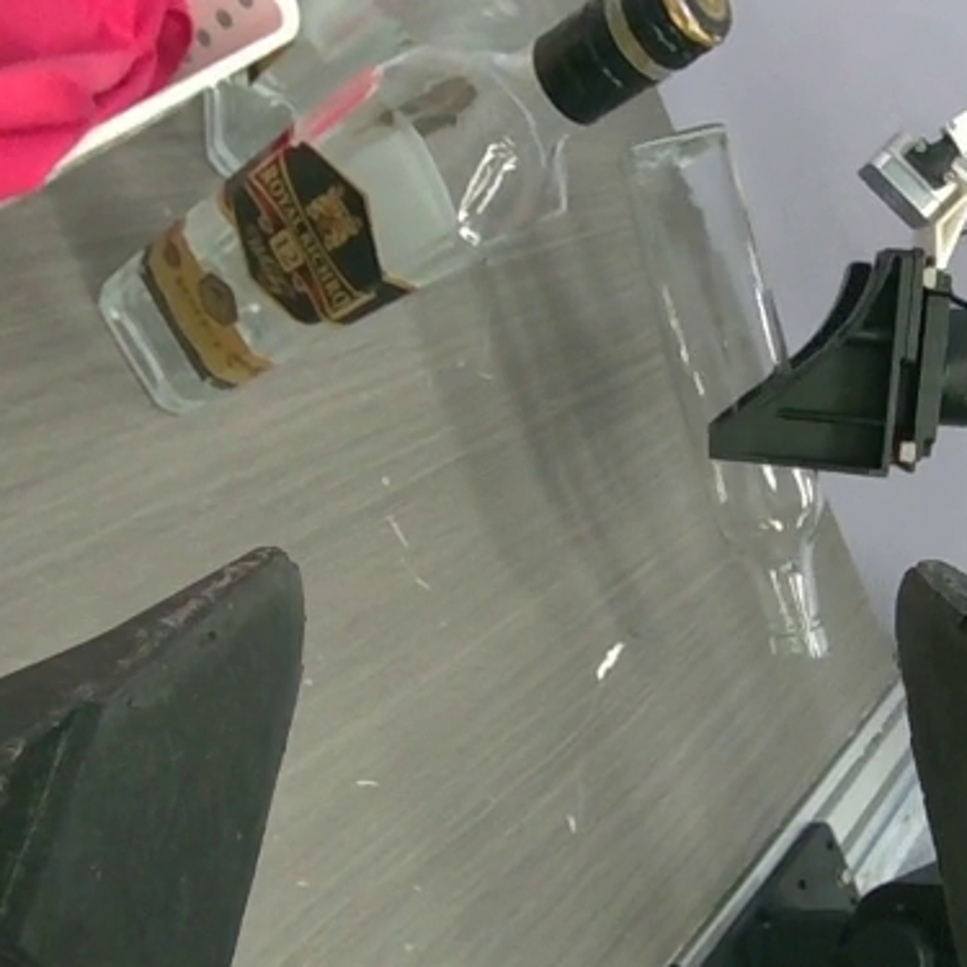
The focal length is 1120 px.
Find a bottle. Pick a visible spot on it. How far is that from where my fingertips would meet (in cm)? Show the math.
Where the fingertips would meet: pixel (594, 574), depth ≈ 14.9 cm
Bottle: pixel (411, 174), depth ≈ 33.3 cm
Forward = object depth − fingertip depth = 33.3 − 14.9 = 18.4 cm
Right of the fingertips ≈ -5.8 cm
Down from the fingertips ≈ -9.7 cm
Total distance = √(forward² + right² + down²) = √(18.4² + (-5.8)² + (-9.7)²) = 21.6 cm
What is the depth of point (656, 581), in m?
0.655
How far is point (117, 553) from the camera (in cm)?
42.3
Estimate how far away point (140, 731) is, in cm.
9.9
